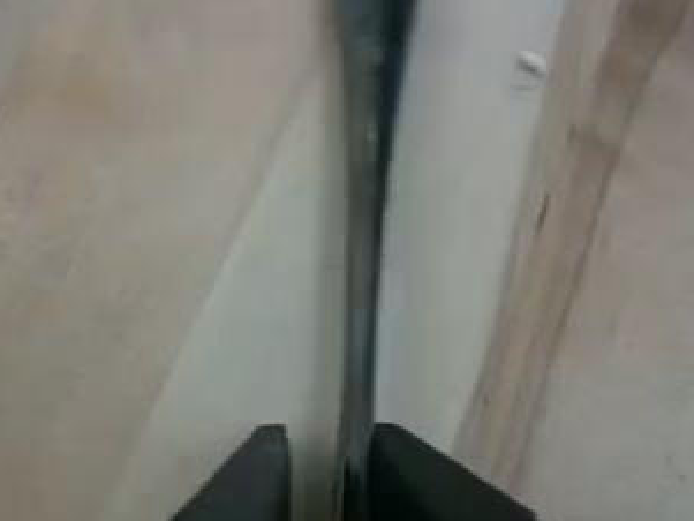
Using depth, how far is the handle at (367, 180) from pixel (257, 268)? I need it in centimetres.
2.0 centimeters
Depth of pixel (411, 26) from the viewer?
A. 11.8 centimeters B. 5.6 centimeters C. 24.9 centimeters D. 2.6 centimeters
A
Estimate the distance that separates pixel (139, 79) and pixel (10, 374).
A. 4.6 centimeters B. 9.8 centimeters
A
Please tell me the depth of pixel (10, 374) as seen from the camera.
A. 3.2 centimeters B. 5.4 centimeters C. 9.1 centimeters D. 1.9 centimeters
C
